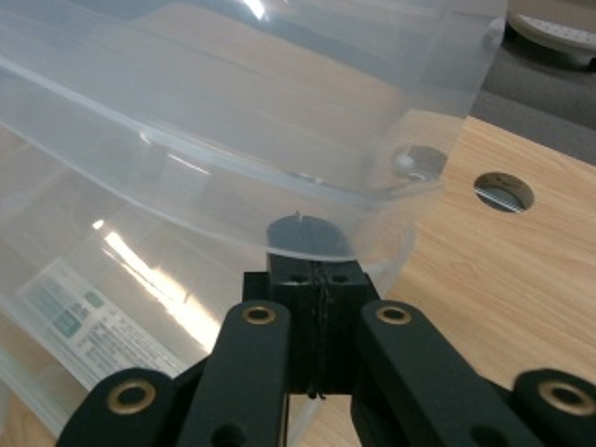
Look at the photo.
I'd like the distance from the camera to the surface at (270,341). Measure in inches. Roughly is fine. Depth: 3 in.
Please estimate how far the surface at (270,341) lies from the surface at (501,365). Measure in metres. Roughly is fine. Looks like 0.26 m.
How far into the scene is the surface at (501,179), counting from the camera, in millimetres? Its depth is about 383 mm.
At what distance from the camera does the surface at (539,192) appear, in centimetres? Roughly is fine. The camera is 37 cm from the surface at (539,192).
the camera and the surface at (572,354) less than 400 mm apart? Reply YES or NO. YES.
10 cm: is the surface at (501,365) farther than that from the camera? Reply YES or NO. YES.
